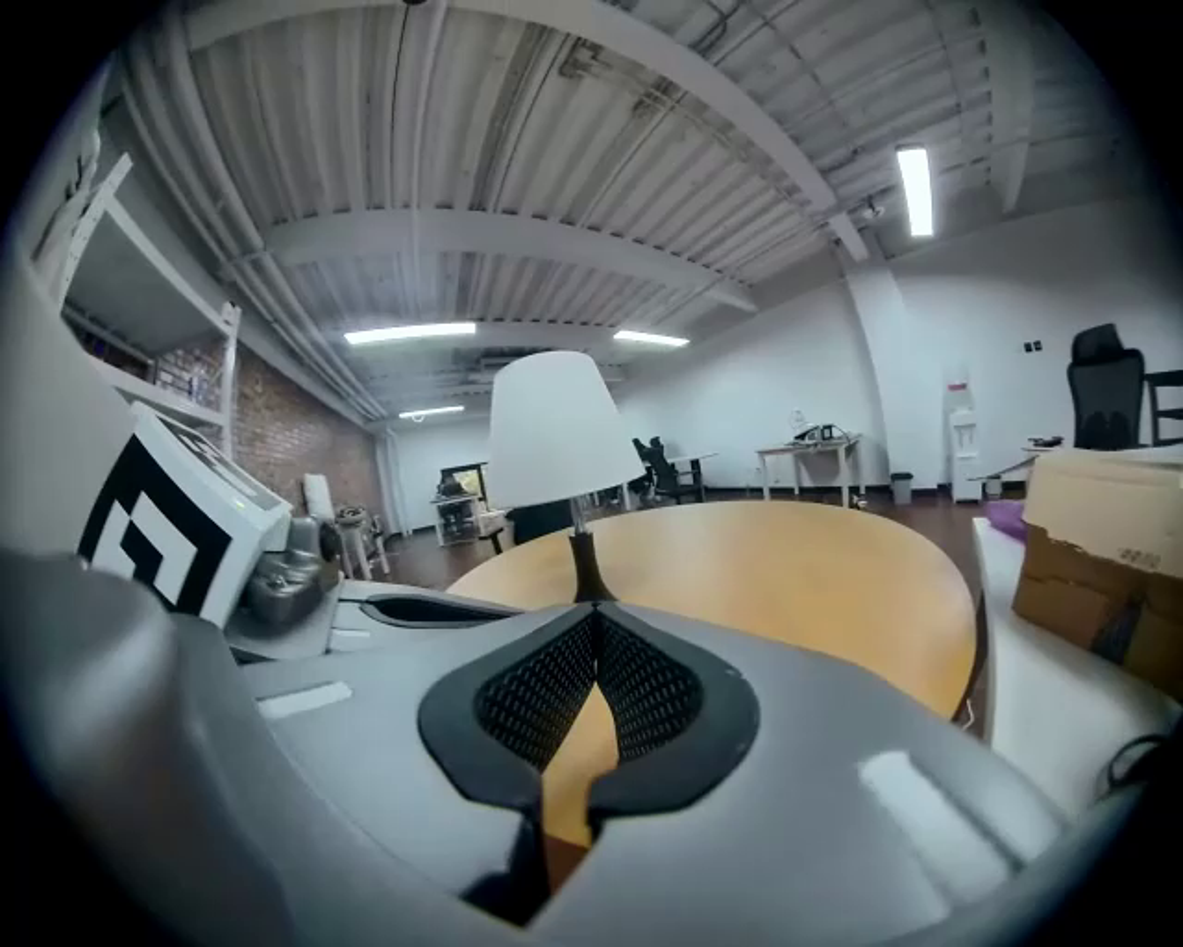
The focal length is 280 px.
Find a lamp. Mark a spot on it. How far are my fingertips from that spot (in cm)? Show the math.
Where the fingertips would meet: pixel (578, 596), depth ≈ 10.7 cm
Lamp: pixel (557, 431), depth ≈ 29.7 cm
Forward = object depth − fingertip depth = 29.7 − 10.7 = 19.0 cm
Right of the fingertips ≈ -3.4 cm
Down from the fingertips ≈ -8.9 cm
Distance = √(forward² + right² + down²) = √(19.0² + (-3.4)² + (-8.9)²) = 21.3 cm
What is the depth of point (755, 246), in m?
2.403
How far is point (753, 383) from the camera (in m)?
3.695
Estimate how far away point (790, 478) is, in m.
3.496
